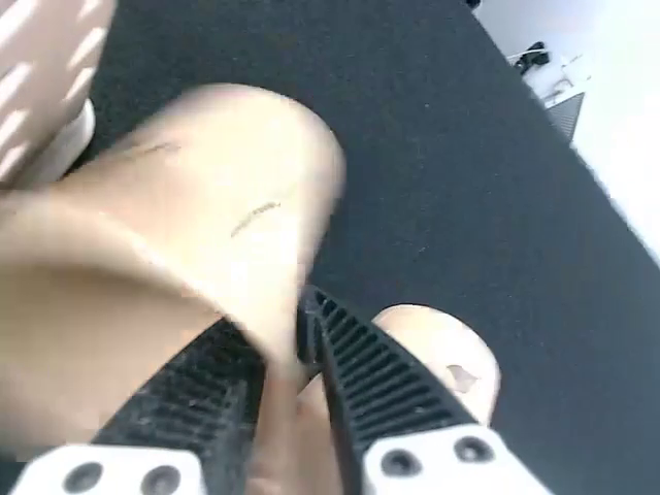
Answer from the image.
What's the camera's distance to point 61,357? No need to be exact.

13 centimeters

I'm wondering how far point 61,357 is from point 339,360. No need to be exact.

8 centimeters

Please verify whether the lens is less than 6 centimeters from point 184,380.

No

